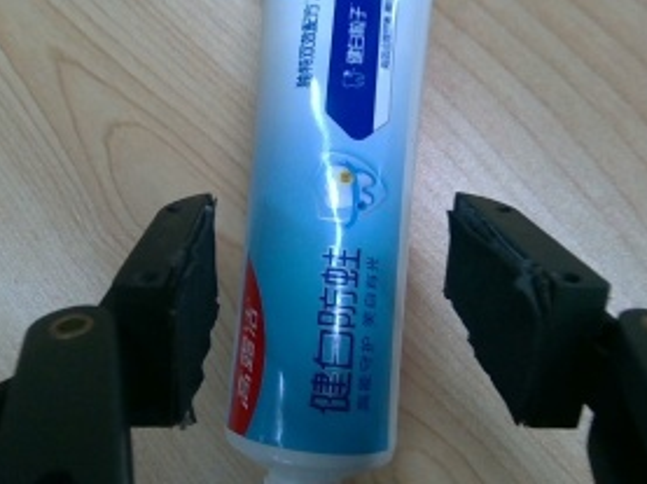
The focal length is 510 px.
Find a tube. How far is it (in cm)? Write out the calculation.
Position in the image: (344, 134)
Endpoints: (250, 194), (408, 208)
Size in the image = √((408 - 250)² + (208 - 194)²) = 159 px
Actual size ≈ 3.6 cm
Distance = focal length · actual size / size in the image = 510 · 3.6 / 159 = 11.5 cm
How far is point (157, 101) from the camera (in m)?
0.152
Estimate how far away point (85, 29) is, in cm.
15.7
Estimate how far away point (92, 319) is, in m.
0.067
